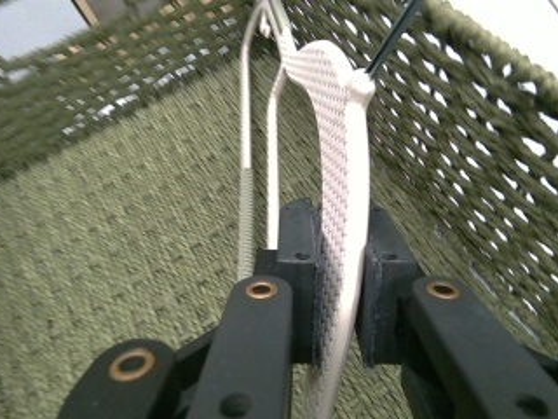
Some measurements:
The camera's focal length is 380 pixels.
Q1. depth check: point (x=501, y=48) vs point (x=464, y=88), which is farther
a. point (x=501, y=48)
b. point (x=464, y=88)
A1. b

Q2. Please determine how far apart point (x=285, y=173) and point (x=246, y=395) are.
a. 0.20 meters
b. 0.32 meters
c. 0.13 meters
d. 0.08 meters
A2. a

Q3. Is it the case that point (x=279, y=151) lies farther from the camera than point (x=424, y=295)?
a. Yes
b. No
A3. a

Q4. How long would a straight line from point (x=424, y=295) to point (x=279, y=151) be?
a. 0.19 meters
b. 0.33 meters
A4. a

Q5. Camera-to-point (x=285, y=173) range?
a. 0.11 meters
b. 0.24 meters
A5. b

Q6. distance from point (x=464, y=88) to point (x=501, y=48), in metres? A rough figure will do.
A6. 0.02 meters.

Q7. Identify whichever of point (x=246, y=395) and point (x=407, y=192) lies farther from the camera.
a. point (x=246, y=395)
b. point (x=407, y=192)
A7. b

